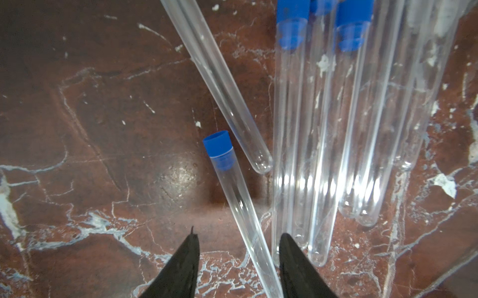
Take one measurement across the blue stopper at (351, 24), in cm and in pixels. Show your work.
Actual size ≈ 1.5 cm
Edge pixels: (336, 23), (367, 26)
Size in the image = √((367 − 336)² + (26 − 23)²) = 31 px
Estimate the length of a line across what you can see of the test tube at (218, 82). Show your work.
Actual size ≈ 1.5 cm
Edge pixels: (208, 88), (232, 76)
Size in the image = √((232 − 208)² + (88 − 76)²) = 27 px
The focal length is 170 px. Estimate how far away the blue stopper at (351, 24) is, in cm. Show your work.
Depth = focal length × actual size ÷ size in the image = 170 × 1.5 ÷ 31 = 8.2 cm
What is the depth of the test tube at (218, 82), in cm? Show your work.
Depth = focal length × actual size ÷ size in the image = 170 × 1.5 ÷ 27 = 9.4 cm
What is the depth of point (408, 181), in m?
0.124
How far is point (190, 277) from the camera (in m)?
0.082
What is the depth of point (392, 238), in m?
0.138
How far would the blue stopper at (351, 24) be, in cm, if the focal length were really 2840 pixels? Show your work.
Depth = focal length × actual size ÷ size in the image = 2840 × 1.5 ÷ 31 = 137.4 cm
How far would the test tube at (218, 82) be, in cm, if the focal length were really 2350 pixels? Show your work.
Depth = focal length × actual size ÷ size in the image = 2350 × 1.5 ÷ 27 = 130.6 cm
